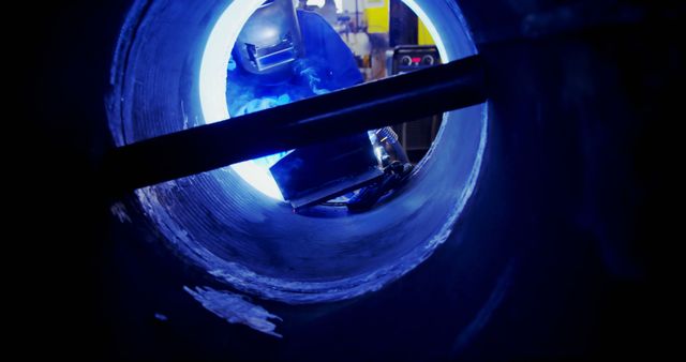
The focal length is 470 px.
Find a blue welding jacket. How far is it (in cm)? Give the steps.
Location: (306, 71)
Edge pixels: (228, 104), (347, 47)
Size in the image = √((347 − 228)² + (104 − 47)²) = 132 px
Physical size ≈ 51.3 cm
Distance from the camera = focal length × physical size ÷ size in the image = 470 × 51.3 ÷ 132 = 182.7 cm
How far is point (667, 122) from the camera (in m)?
0.478
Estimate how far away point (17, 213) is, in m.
0.636
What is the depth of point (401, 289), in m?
0.734
